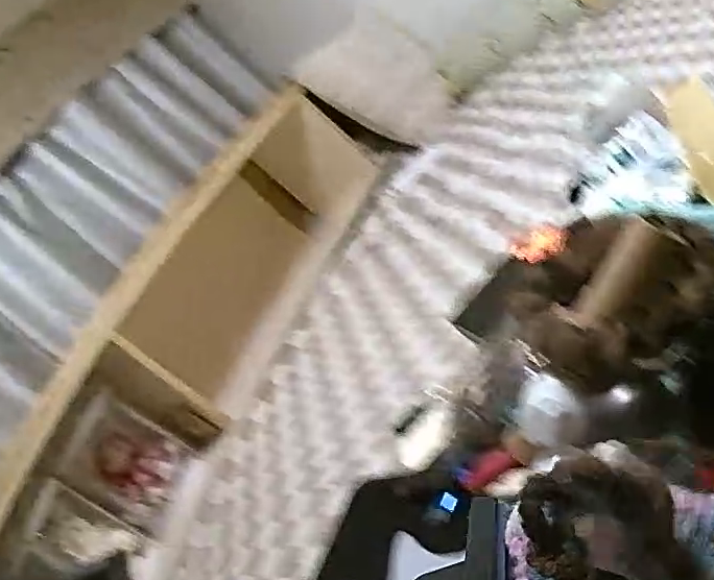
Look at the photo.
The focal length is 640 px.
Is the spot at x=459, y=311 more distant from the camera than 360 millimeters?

yes

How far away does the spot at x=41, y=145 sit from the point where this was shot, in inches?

Close to 51.3 inches.

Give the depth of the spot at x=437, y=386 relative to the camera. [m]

Estimated at 0.686 meters.

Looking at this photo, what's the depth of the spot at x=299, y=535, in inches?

The spot at x=299, y=535 sits about 26.4 inches away.

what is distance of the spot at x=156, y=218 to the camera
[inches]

Maybe 56.1 inches.

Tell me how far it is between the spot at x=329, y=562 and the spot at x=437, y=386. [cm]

Close to 22.2 centimeters.

